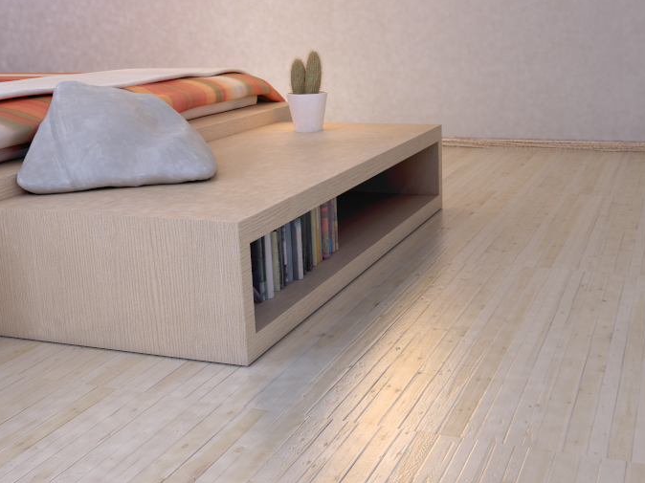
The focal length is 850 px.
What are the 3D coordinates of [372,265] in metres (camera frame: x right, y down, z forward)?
(0.14, 0.07, 2.41)

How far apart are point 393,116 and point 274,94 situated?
1273mm

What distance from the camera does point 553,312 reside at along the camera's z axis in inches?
77.7

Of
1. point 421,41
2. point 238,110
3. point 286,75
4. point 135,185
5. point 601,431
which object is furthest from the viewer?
point 286,75

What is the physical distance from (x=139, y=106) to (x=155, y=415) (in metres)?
1.00

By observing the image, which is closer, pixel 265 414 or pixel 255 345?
pixel 265 414

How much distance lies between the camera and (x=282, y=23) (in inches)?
183

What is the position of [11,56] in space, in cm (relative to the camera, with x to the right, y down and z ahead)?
(-193, -116, 542)

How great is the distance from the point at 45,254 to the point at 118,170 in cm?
28

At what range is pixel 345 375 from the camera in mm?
1692

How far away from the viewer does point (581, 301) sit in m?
2.03

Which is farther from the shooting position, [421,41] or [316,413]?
[421,41]

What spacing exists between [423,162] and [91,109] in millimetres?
1259

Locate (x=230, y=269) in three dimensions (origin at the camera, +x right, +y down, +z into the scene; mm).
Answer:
(-183, 55, 1713)

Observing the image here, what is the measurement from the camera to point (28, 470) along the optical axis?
1404 mm

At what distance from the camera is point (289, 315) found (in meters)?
1.92

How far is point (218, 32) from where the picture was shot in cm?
481

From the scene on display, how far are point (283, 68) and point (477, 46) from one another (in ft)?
3.60

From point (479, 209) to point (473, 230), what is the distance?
0.29 meters

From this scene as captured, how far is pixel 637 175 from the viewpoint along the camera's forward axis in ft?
11.5

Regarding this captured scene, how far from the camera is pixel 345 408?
1.55m

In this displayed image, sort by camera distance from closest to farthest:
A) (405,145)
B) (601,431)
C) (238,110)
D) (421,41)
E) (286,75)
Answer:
(601,431), (405,145), (238,110), (421,41), (286,75)

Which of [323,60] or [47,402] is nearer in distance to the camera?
[47,402]
